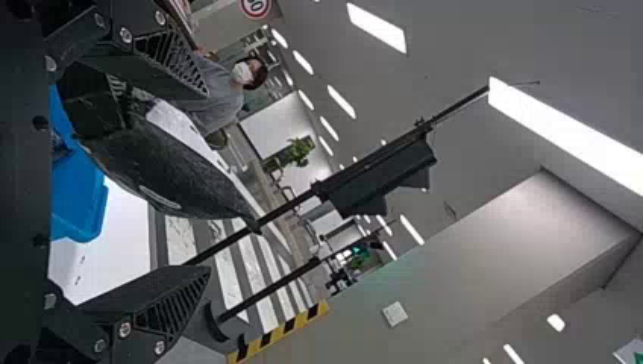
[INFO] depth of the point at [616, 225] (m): 2.04
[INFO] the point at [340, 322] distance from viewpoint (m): 2.21
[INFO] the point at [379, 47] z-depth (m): 4.12
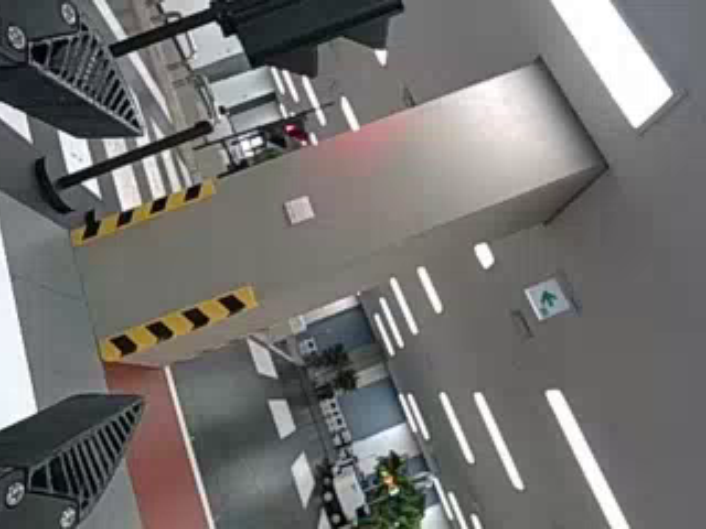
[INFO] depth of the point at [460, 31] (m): 3.37
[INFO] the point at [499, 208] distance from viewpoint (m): 2.53
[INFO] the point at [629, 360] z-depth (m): 2.99
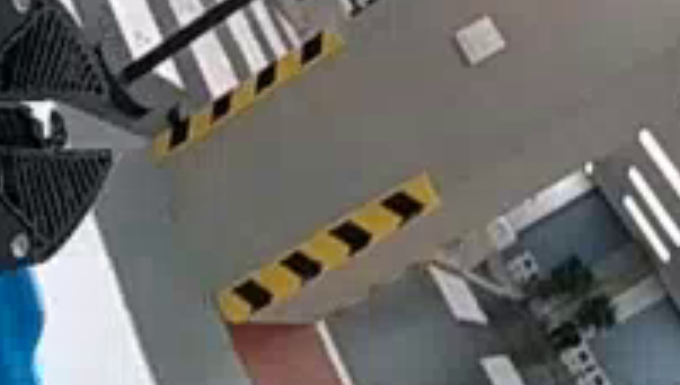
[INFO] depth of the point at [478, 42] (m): 2.29
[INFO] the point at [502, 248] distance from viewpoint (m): 11.09
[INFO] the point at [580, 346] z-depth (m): 11.31
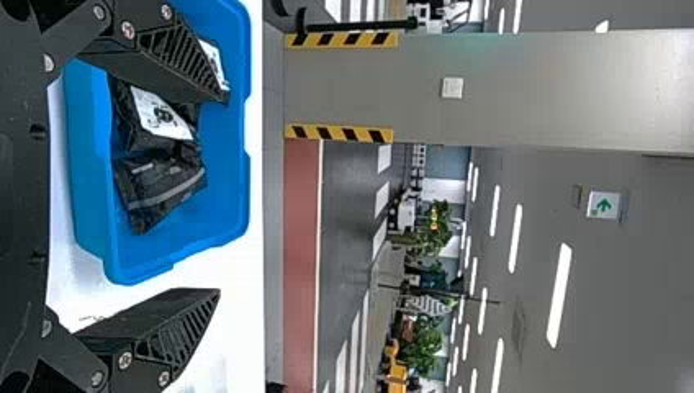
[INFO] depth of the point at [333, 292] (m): 4.40
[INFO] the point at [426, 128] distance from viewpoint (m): 2.33
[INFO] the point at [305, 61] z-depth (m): 2.47
